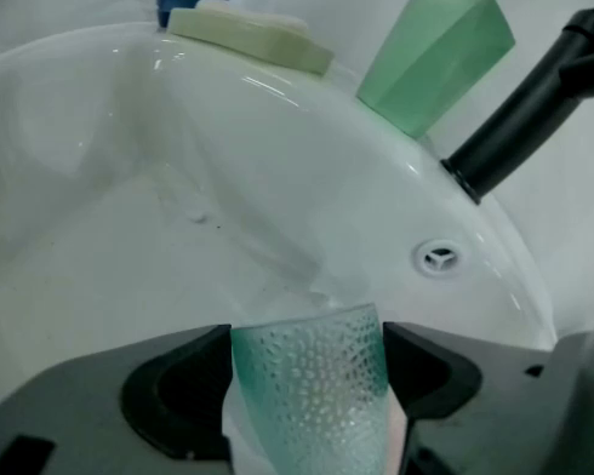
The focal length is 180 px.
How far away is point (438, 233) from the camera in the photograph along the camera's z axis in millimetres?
88

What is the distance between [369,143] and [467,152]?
0.268 ft

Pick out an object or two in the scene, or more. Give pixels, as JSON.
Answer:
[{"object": "white rectangular ceramic sink", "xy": [87, 202]}, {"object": "black angled tap", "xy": [519, 122]}, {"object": "pale green faceted block", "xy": [434, 50]}, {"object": "dimpled wall", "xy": [313, 407]}]

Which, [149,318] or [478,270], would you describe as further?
[149,318]

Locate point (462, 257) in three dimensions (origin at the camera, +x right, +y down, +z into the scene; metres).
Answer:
(0.100, 0.013, 0.087)

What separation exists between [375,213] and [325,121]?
2.36 inches

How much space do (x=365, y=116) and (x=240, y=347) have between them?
5.54 inches

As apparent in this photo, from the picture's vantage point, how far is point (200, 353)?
0.059 m

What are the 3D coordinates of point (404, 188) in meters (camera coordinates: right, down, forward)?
(0.057, -0.026, 0.086)

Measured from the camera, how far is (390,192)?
0.090 meters

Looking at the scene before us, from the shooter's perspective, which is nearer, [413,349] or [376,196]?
[413,349]

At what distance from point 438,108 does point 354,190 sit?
0.074 meters

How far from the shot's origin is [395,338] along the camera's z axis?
0.069 metres

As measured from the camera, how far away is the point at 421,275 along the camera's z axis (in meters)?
0.106

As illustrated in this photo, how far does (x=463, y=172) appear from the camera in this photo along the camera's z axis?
9.4 centimetres

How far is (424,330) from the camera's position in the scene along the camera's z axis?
0.067m

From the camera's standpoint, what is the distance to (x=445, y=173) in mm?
96

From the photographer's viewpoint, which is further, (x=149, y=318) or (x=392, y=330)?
(x=149, y=318)
